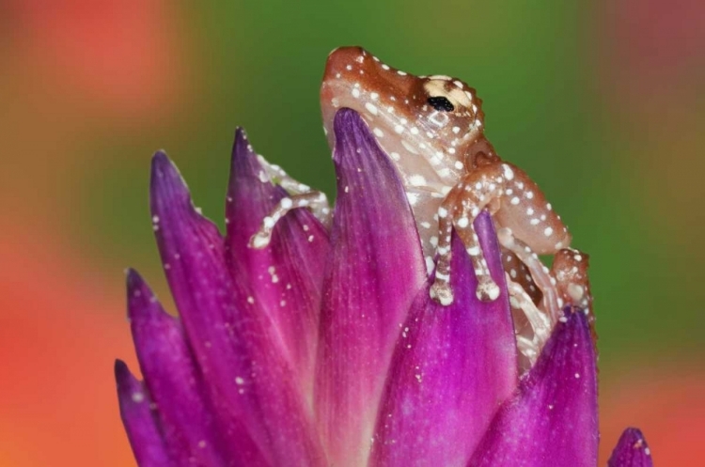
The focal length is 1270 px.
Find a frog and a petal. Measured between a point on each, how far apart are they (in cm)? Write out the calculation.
Frog: at (433, 168), depth ≈ 12.5 cm
Petal: at (364, 289), depth ≈ 9.8 cm
Difference across the image ≈ 1.3 cm
Depth difference = 12.5 − 9.8 = 2.7 cm
Straight-line distance = √(difference across the image² + depth difference²) = √(1.3² + 2.7²) = 3.0 cm
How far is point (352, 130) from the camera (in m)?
0.100
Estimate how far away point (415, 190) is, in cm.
12.5
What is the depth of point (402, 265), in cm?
9.9
